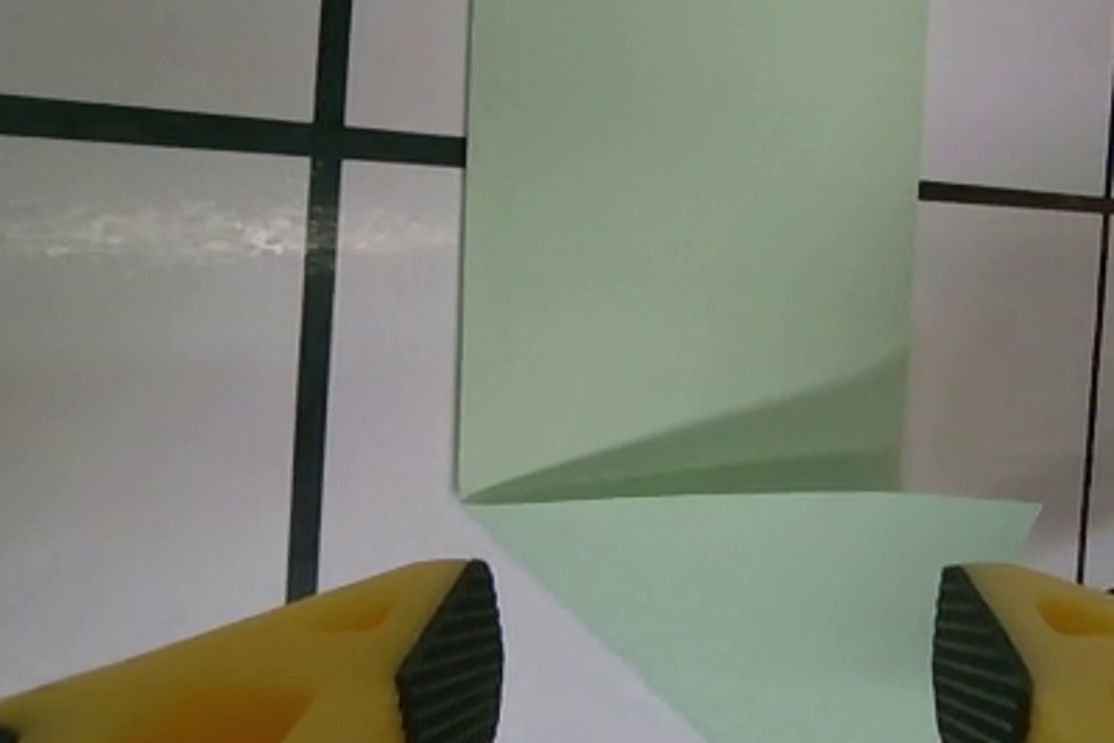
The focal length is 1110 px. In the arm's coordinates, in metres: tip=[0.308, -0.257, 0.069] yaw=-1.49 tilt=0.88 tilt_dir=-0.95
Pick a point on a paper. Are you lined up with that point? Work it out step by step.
Paper: at (693, 149)
Where the gripper would land if it went straight down: (364, 470)
Gap right in the picture ≈ 0.055 m
Gap up in the picture ≈ 0.040 m
Picture right, in the arm's axes = (cos(yaw), sin(yaw)) = (cos(-1.49), sin(-1.49)) = (0.081, -0.997)
Picture up, in the arm's axes = (-sin(yaw), cos(yaw)) = (0.997, 0.081)
Move = gap right × picture right + gap up × picture up = 0.055 × (0.081, -0.997) + 0.040 × (0.997, 0.081) = (0.044, -0.052) m
Goal = tip + move = (0.308, -0.257) + (0.044, -0.052) = (0.352, -0.309) m
Length of the move = √(0.044² + (-0.052)²) = 0.068 m
Lined up (within 0.02 m)? 0.068 ≥ 0.02, so no
